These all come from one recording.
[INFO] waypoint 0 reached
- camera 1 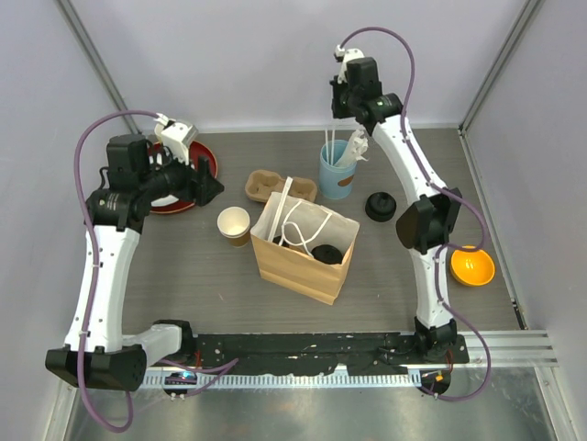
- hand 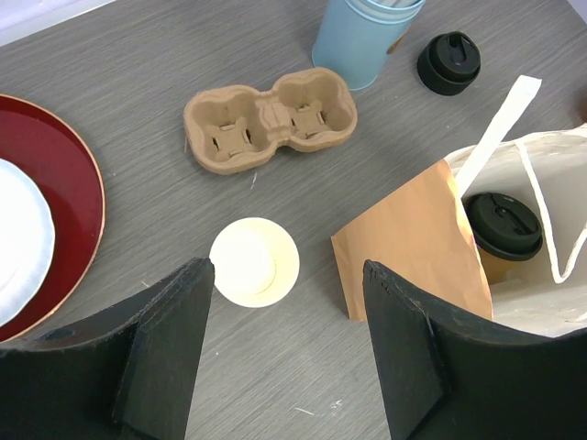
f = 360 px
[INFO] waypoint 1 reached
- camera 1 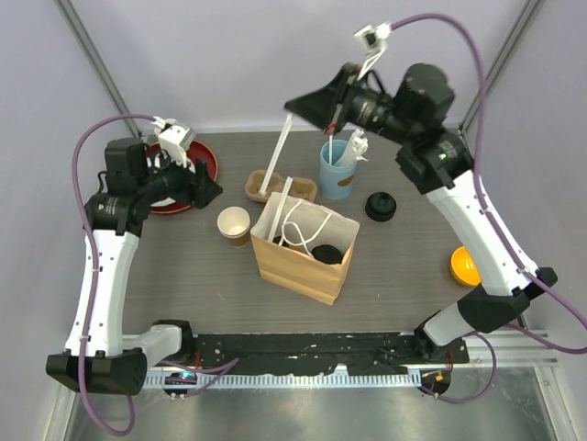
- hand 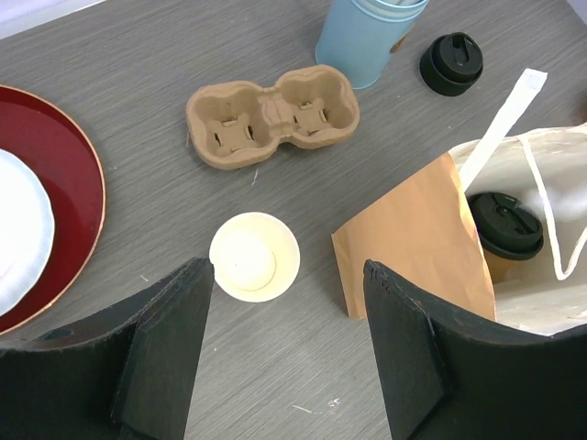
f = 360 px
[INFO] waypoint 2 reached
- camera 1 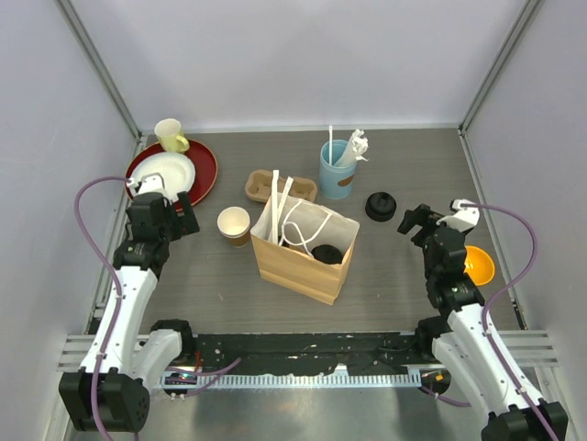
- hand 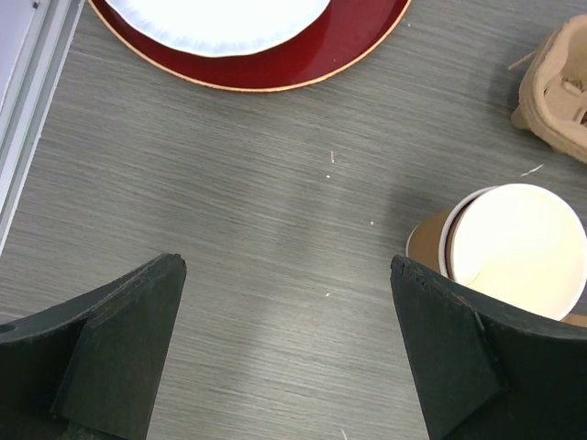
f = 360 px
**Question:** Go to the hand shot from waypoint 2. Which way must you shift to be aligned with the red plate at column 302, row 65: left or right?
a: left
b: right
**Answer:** b

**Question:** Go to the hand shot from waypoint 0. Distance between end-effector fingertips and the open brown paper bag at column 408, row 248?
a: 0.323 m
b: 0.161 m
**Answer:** b

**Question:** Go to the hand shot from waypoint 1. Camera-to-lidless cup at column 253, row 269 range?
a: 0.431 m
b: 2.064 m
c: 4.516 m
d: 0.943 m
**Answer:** a

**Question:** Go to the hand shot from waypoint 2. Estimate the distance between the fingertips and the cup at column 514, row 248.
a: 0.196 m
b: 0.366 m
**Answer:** a

